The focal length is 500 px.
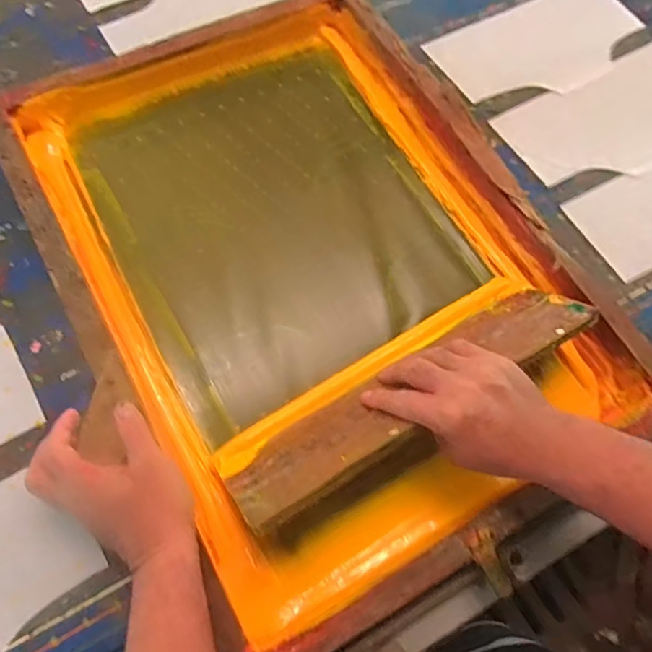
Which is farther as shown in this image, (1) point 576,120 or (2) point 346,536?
(1) point 576,120

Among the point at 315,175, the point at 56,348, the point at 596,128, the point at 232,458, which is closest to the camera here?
the point at 232,458

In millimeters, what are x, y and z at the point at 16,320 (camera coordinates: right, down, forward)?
(-337, -6, 522)

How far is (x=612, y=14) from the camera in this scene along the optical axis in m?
0.839

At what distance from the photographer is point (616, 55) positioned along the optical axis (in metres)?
0.802

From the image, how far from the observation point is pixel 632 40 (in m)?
0.807

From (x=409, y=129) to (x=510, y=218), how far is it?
184 millimetres

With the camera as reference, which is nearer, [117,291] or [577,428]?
[577,428]

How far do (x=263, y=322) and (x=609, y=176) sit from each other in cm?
49.7

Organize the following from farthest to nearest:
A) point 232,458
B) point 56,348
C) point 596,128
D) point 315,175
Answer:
point 596,128, point 315,175, point 56,348, point 232,458

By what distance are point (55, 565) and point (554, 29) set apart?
0.962 meters

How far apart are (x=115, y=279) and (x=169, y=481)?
10.70 inches

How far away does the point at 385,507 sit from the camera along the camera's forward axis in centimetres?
50.1

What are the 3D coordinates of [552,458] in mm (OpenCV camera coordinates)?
(172, 103, 394)

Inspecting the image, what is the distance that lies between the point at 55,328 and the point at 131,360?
0.095 meters

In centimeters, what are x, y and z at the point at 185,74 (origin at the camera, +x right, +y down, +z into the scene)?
(-18.7, -32.8, 67.5)

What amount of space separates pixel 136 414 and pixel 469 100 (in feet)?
2.015

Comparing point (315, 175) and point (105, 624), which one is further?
point (315, 175)

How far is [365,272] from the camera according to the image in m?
0.593

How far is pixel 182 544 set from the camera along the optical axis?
36.8 cm

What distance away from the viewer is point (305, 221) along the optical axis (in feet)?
2.000

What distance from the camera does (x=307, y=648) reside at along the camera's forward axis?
15.74 inches

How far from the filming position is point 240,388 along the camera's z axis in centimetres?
52.6
